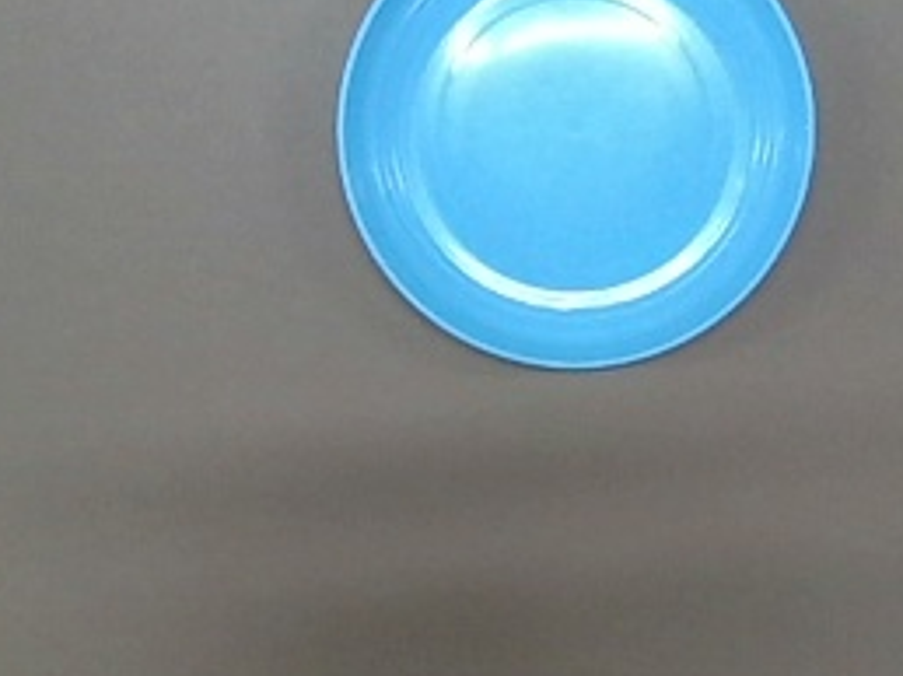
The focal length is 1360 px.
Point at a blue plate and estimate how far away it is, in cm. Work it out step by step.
Location: (575, 96)
Edge pixels: (341, 129), (813, 129)
Size in pixels = 813 - 341 = 472 px
Real size ~ 19.7 cm
Depth = focal length * real size / size in pixels = 1360 * 19.7 / 472 = 56.8 cm
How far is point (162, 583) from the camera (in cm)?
60.6
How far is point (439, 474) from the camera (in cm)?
60.2
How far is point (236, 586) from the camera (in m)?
0.61
